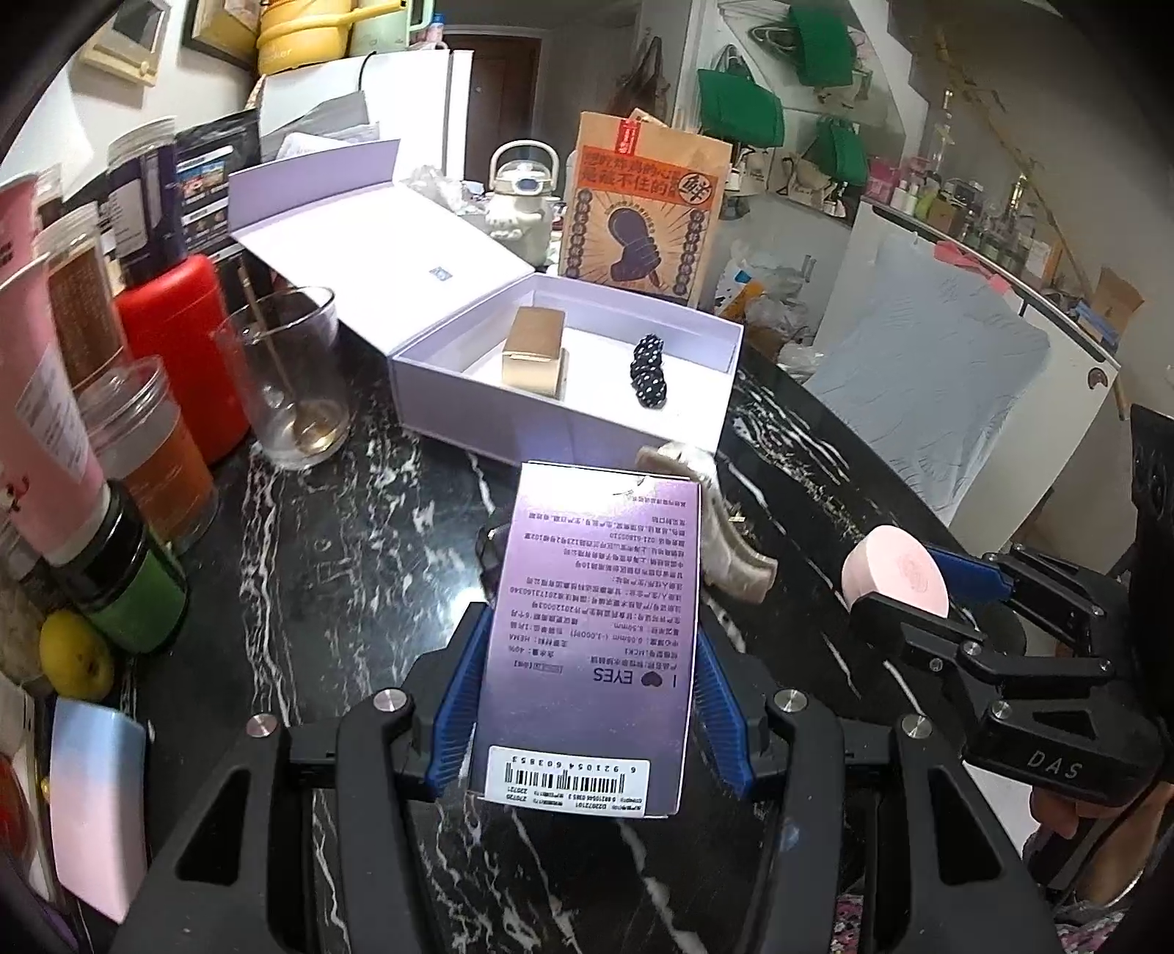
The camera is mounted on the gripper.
Input: Out of the purple carton @ column 588, row 667 and the brown paper bag @ column 646, row 190, which is the smaller object in actual size?
Output: purple carton
Input: Which direction in the image, down or up, should the purple carton @ column 588, row 667 be moved toward the white gift box @ column 430, row 289?
Output: up
Input: In the wrist camera image, does the white gift box @ column 430, row 289 need to be moved right or left to be at the brown paper bag @ column 646, row 190?
Output: right
Input: Versus the brown paper bag @ column 646, row 190, is the purple carton @ column 588, row 667 closer or farther in camera depth?
Output: closer
Input: The brown paper bag @ column 646, row 190 doesn't move. Which direction in the frame, up or down, does the purple carton @ column 588, row 667 have to travel to reach it?
Output: up
Input: Is the purple carton @ column 588, row 667 farther from the camera or closer to it than the white gift box @ column 430, row 289?
Output: closer
